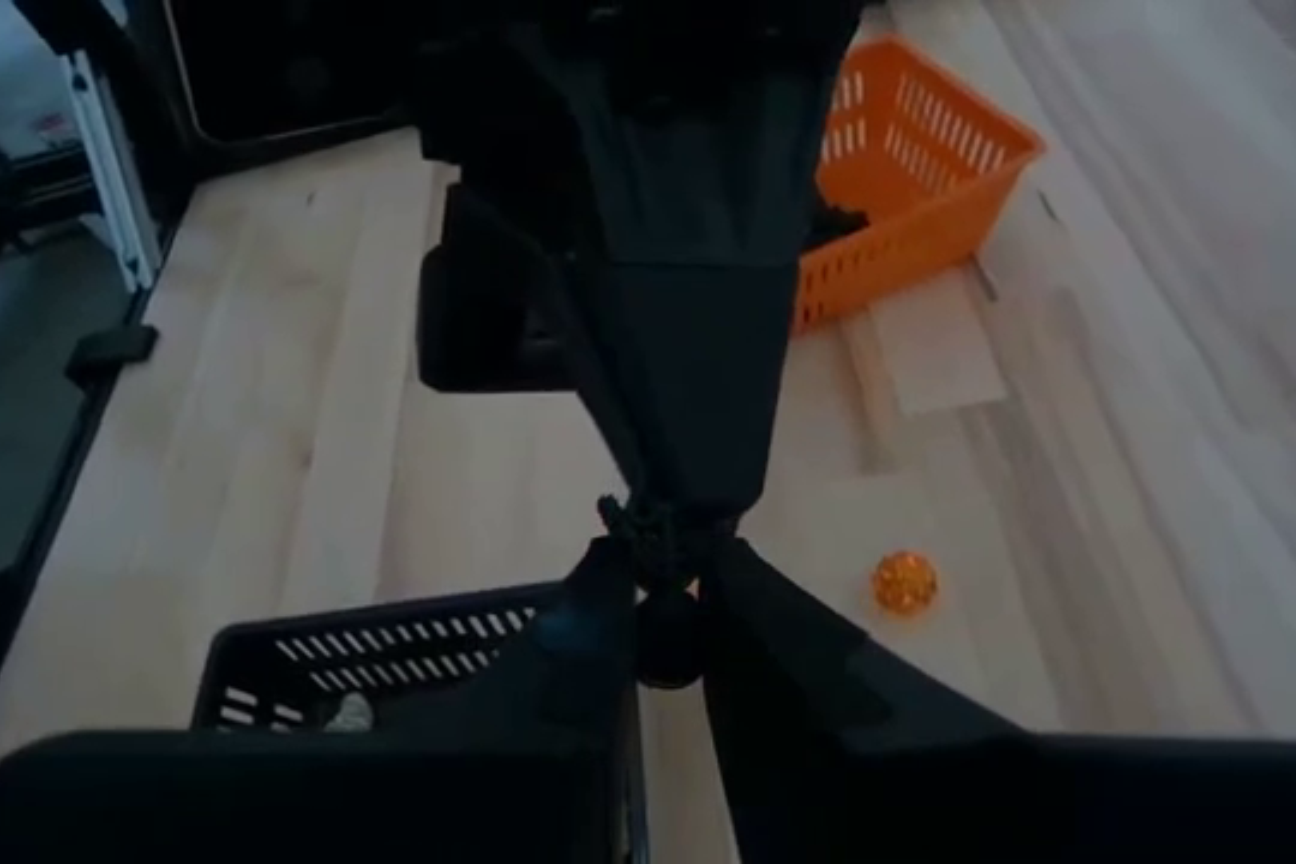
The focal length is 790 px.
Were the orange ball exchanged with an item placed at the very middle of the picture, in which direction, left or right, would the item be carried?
right

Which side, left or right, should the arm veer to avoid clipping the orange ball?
left

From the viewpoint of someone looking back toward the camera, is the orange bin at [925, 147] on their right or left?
left

